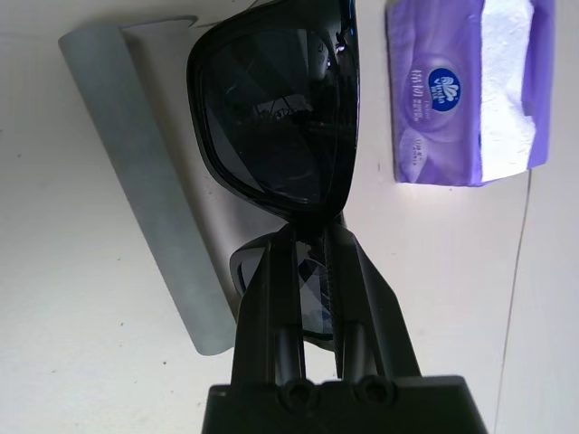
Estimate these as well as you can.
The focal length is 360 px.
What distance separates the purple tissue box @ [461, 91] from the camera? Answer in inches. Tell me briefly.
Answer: Maybe 8.1 inches.
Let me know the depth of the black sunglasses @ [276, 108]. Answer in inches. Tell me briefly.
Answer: Somewhere near 4.6 inches.
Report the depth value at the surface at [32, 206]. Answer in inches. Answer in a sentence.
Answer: The camera is 6.1 inches from the surface at [32, 206].
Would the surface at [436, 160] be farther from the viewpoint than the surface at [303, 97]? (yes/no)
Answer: Yes.
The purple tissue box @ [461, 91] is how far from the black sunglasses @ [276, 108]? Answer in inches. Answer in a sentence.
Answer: I'd say 5.6 inches.
